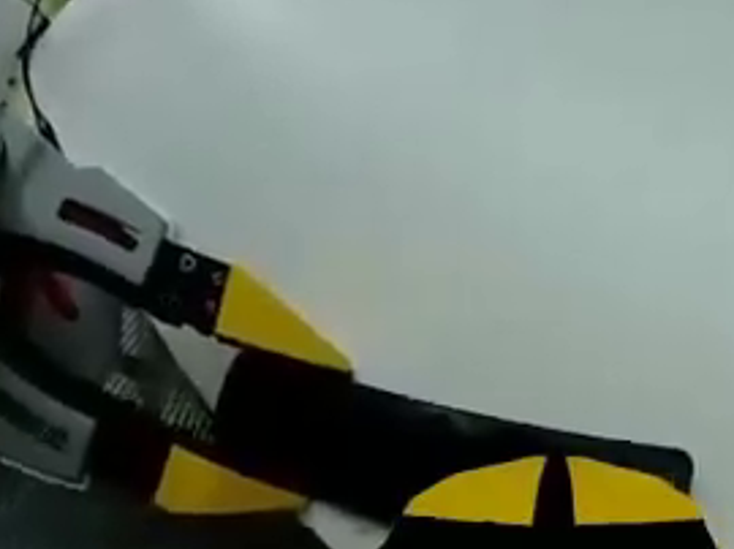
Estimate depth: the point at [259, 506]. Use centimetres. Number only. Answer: 16.9
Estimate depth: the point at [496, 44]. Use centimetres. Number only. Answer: 21.6
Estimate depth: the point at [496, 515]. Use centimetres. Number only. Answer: 8.3
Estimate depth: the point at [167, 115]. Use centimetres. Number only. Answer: 32.8
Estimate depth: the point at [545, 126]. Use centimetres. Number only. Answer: 18.8
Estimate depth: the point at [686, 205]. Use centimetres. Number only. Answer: 15.1
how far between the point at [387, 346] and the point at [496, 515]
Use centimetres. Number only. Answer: 10.6
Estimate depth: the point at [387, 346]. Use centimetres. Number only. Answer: 18.8
